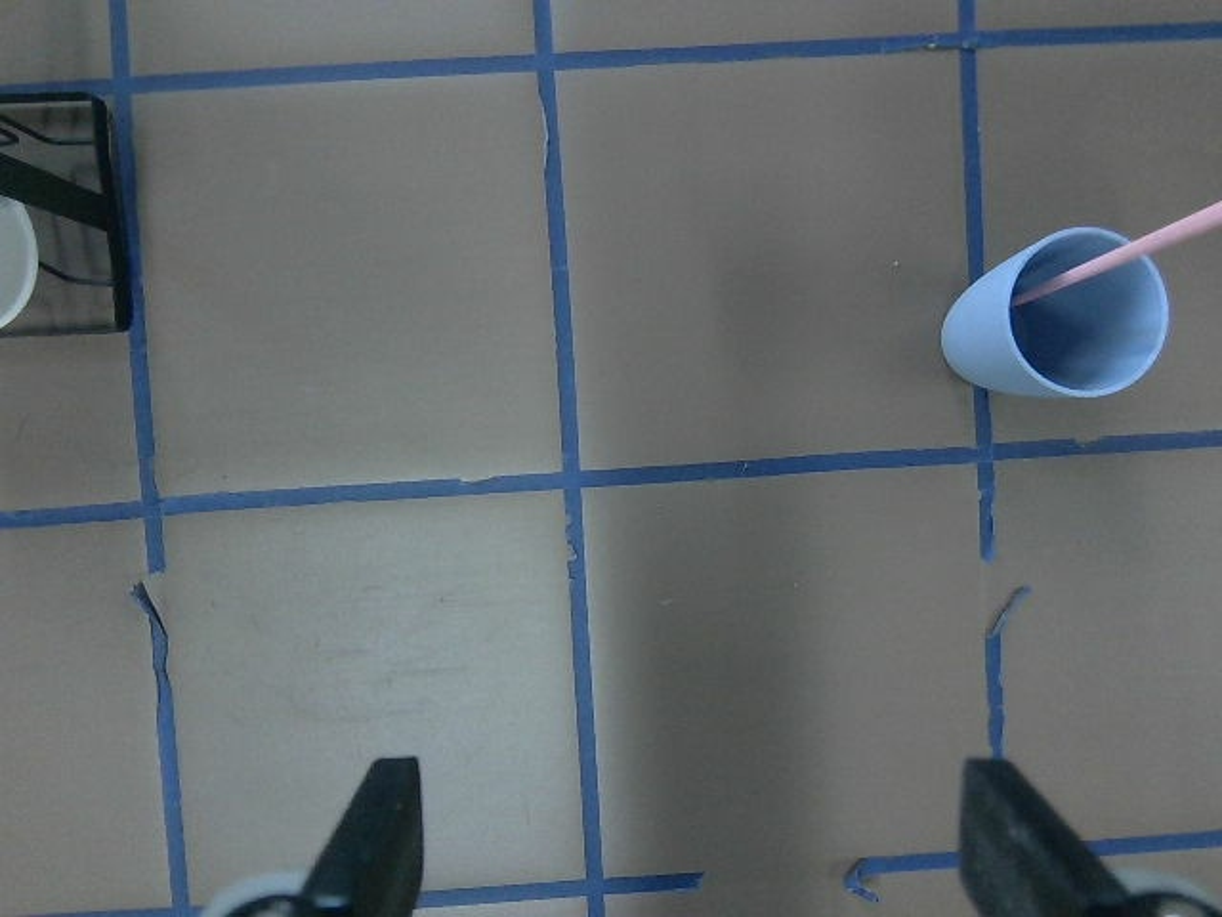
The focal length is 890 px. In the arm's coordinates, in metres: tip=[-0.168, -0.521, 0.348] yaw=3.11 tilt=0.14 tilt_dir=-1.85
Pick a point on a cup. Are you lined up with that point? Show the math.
Cup: at (1089, 339)
Going straight down, the gripper lands at: (624, 573)
Offset right in the picture ~ 0.246 m
Offset up in the picture ~ 0.122 m
Picture right, in the arm's axes = (cos(yaw), sin(yaw)) = (cos(3.11), sin(3.11)) = (-1.000, 0.032)
Picture up, in the arm's axes = (-sin(yaw), cos(yaw)) = (-0.032, -1.000)
Move = offset right * picture right + offset up * picture up = 0.246 * (-1.000, 0.032) + 0.122 * (-0.032, -1.000) = (-0.250, -0.114) m
New position = tip + move = (-0.168, -0.521) + (-0.250, -0.114) = (-0.418, -0.635) m
Distance to move = sqrt((-0.250)**2 + (-0.114)**2) = 0.275 m
Lined up (within 0.02 m)? 0.275 >= 0.02, so no
